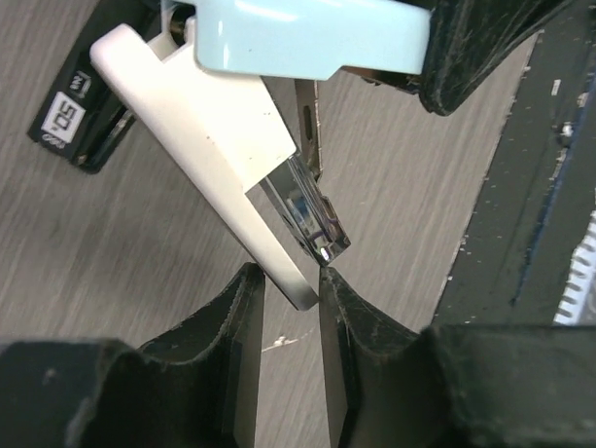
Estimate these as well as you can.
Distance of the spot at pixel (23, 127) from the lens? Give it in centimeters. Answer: 20.4 cm or so.
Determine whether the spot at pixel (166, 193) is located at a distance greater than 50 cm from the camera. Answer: No.
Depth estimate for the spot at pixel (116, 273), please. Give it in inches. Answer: The spot at pixel (116, 273) sits about 8.6 in away.
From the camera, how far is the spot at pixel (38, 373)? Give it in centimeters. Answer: 3.3 cm or so.
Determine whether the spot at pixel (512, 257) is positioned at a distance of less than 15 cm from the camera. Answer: No.
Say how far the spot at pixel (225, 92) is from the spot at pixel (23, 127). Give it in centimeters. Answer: The distance is about 17.8 cm.
